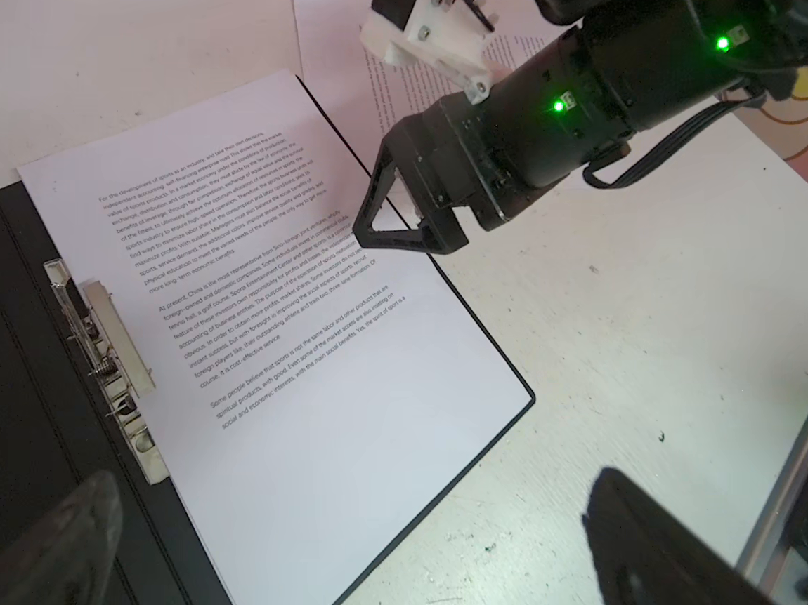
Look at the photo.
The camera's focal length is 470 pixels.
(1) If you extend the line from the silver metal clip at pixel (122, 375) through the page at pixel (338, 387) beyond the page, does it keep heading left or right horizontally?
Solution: Right
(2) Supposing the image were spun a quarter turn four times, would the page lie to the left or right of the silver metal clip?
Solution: Right
